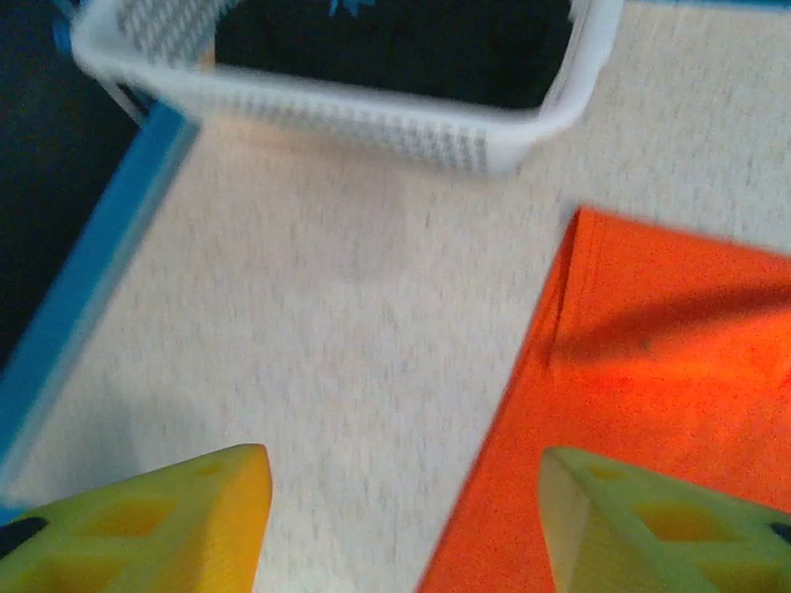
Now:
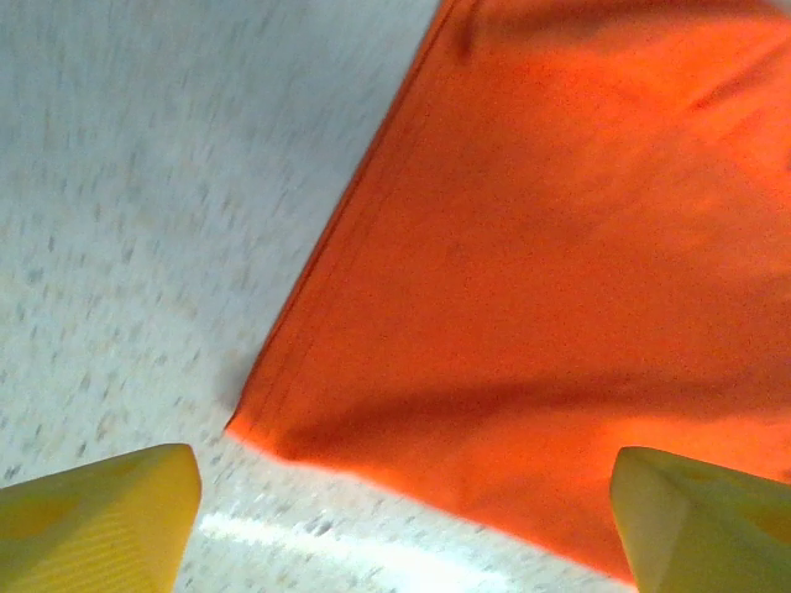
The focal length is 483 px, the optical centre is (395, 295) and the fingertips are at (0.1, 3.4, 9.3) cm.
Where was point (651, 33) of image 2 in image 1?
[700, 339]
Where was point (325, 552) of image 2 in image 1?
out of view
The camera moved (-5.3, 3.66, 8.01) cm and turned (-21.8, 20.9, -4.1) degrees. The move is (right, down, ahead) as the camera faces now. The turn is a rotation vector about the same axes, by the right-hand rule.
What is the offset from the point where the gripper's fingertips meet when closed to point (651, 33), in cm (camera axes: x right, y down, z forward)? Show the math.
In image 1: (700, 339)
Lens distortion: small
Corrected for the turn = (700, 339) rotated by (21.8, -20.9, 4.1) degrees = (499, 170)
Shift in x = 499 - 651 = -152 px
Pixels from centre = 499 - 395 = 104 px
Depth = (focal length · move right - pixels from centre · move ahead) / shift = (483 · (-5.3) - 104 · 8.01) / (-152) = (-2559.9 - 833.04) / (-152) = -3392.94 / (-152) = 22.3 cm
Right of the camera ≈ 12.0 cm
Down from the camera ≈ -12.3 cm
Offset = (right, down, depth) - fingertips = (12.0, -12.3, 22.3) - (0.1, 3.4, 9.3) = (11.9, -15.7, 13.0) cm
Is that point where the fingertips would close? no
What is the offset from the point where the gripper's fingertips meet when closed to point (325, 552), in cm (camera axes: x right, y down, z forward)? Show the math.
In image 1: out of view, so can't triangulate
Depth ≈ 22.1 cm
Right of the camera = (x - centre x) · depth / focal length = (325 - 395) · 22.1 / 483 = -3.2 cm
Down from the camera = (y - centre y) · depth / focal length = (552 - 295) · 22.1 / 483 = 11.8 cm
Offset = (right, down, depth) - fingertips = (-3.2, 11.8, 22.1) - (0.1, 3.4, 9.3) = (-3.3, 8.4, 12.8) cm
Is that point where the fingertips would close? no
